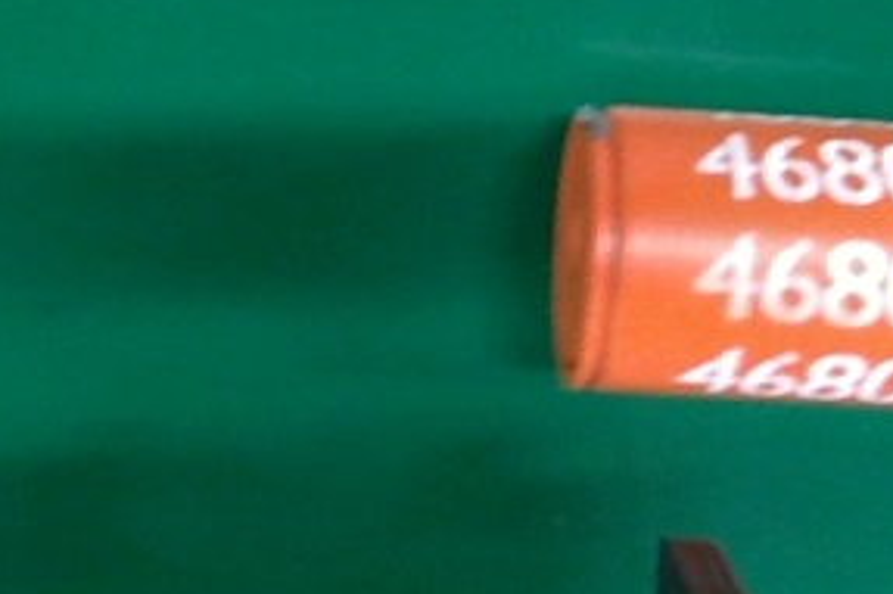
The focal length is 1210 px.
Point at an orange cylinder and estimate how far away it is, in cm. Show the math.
Position in the image: (776, 259)
Endpoints: (845, 402), (863, 122)
Size in the image = √((863 − 845)² + (402 − 122)²) = 281 px
Actual size ≈ 4.2 cm
Distance from the camera = focal length × actual size / size in the image = 1210 × 4.2 / 281 = 18.1 cm
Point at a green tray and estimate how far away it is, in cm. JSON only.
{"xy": [154, 244], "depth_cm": 20.9}
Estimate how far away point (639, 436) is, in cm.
21.3
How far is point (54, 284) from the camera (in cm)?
21.1
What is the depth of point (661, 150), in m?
0.177
